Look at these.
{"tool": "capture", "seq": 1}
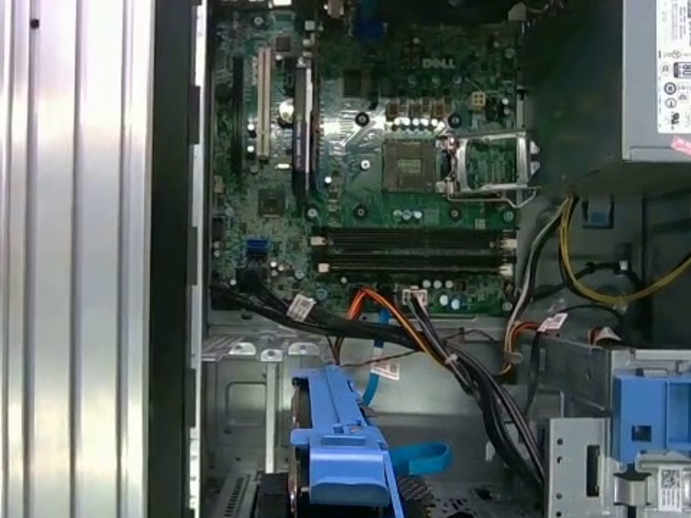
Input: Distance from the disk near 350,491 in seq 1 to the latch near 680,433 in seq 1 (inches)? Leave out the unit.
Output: 10.6
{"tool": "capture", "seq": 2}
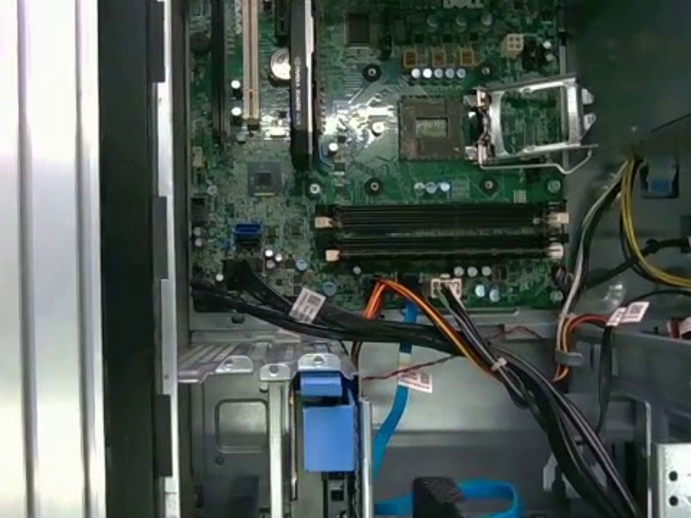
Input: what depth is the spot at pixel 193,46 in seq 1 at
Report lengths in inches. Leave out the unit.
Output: 12.0
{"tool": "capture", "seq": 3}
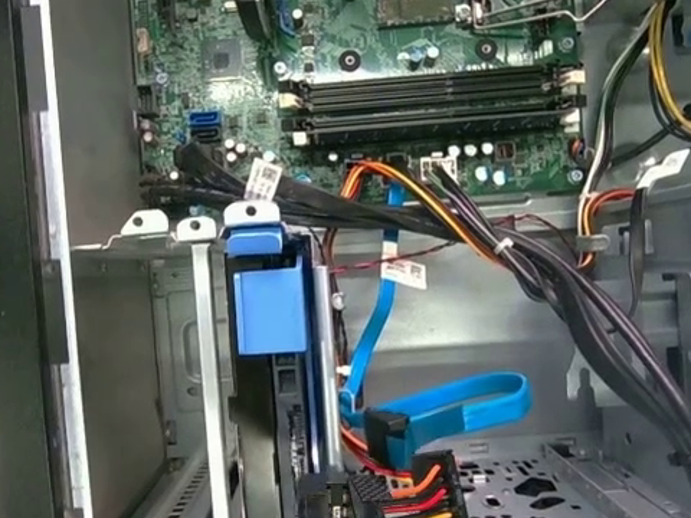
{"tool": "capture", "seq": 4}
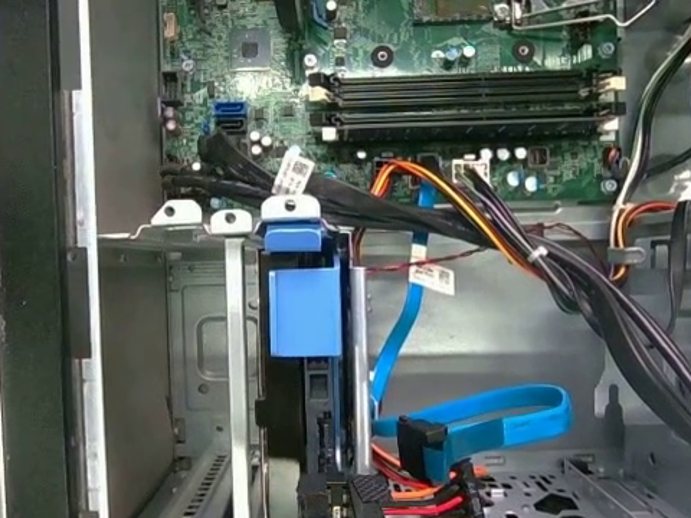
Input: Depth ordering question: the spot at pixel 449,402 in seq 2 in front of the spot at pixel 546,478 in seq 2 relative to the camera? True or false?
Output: false
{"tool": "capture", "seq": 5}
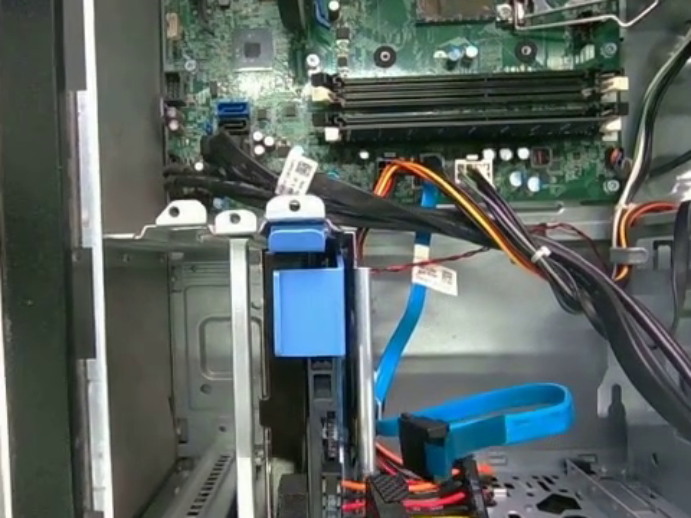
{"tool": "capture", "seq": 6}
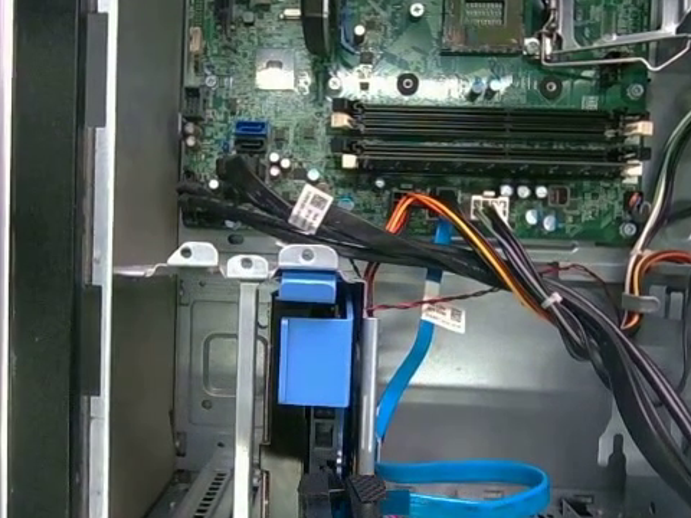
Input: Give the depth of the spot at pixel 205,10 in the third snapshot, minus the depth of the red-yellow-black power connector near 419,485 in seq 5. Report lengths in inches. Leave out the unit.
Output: 5.7
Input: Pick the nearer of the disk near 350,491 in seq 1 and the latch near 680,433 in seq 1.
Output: disk
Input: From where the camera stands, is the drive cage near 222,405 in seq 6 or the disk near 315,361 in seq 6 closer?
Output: disk
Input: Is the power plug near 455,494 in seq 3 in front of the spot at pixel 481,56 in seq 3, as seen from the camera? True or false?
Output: true
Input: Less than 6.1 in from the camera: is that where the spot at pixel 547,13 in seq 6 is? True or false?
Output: false
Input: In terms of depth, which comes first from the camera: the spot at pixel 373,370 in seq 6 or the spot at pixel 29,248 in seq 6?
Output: spot at pixel 29,248 in seq 6
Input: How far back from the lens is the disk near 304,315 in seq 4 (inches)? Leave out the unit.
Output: 6.7
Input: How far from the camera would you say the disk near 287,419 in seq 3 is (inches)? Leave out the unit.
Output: 7.2
